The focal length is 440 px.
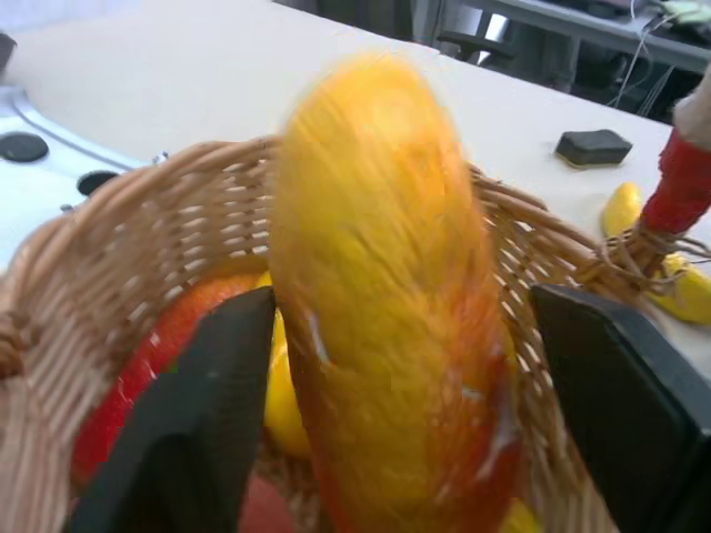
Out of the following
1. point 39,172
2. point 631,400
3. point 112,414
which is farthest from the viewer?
point 39,172

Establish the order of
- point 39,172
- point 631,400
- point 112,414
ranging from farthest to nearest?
point 39,172, point 112,414, point 631,400

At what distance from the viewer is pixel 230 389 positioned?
0.07 metres

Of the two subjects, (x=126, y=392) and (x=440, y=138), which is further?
(x=126, y=392)

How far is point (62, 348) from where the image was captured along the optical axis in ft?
0.49

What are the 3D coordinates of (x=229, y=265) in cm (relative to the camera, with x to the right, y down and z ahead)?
(-6.1, -0.1, 21.3)

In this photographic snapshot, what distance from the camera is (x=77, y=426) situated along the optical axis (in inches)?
6.07

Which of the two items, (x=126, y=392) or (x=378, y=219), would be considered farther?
(x=126, y=392)

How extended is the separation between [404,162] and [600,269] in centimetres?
10.9

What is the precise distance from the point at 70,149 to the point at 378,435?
14.58 inches

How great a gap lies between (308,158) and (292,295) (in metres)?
0.03

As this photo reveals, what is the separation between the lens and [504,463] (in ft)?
0.29

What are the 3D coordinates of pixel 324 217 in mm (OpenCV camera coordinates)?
(-6, -9, 80)

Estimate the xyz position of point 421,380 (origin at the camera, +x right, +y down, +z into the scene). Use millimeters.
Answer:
(12, 20, 78)

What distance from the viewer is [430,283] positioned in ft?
0.26

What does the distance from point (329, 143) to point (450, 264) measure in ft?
0.10

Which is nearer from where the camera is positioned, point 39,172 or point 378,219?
point 378,219

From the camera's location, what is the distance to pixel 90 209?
0.508 ft

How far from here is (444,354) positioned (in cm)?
8.1

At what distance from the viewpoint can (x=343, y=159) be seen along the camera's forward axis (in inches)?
3.13

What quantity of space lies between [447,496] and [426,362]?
2.6 cm

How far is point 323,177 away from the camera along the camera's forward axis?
0.266 ft

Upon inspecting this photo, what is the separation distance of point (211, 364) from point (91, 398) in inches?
5.15
